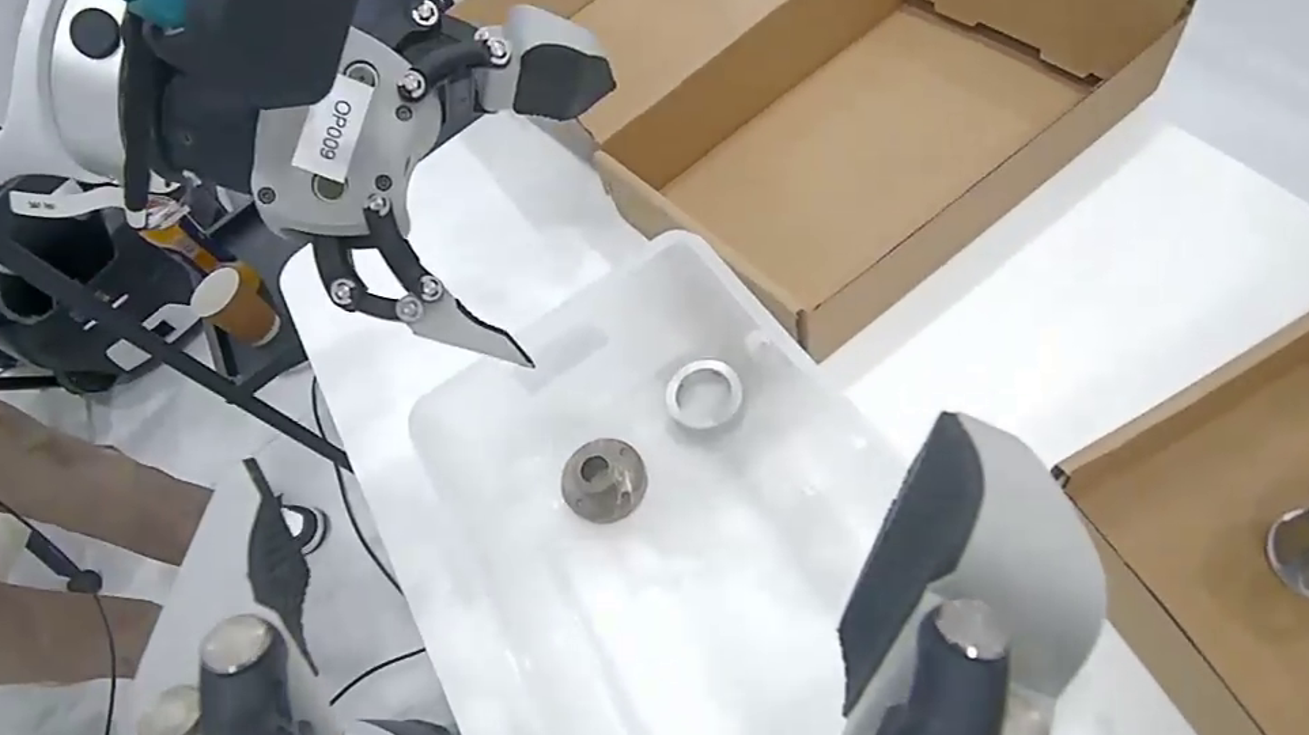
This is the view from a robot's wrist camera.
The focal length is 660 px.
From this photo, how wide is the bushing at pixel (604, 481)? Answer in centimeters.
About 5.5 cm
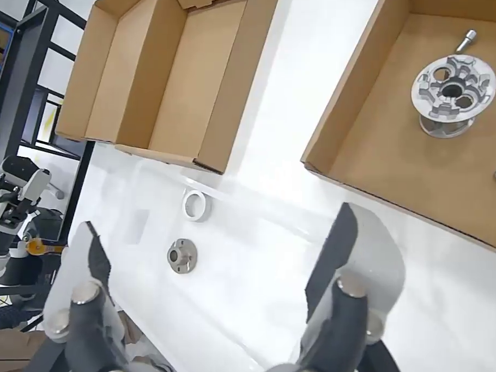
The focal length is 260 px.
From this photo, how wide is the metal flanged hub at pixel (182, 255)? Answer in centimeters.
About 4.8 cm
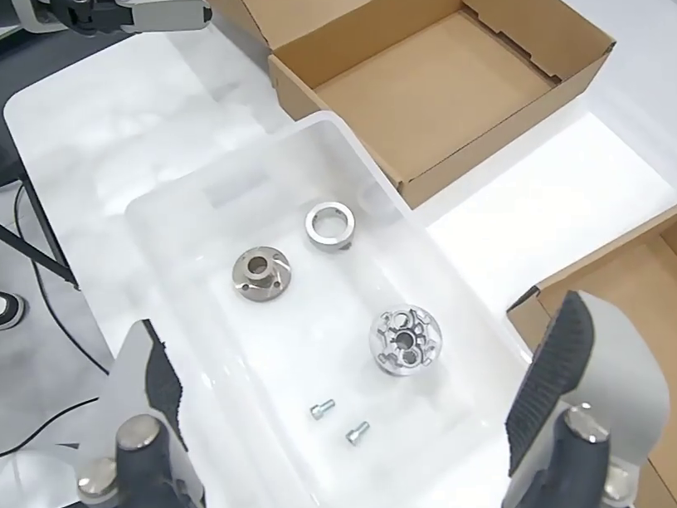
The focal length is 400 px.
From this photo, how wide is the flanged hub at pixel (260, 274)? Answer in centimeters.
About 5.5 cm
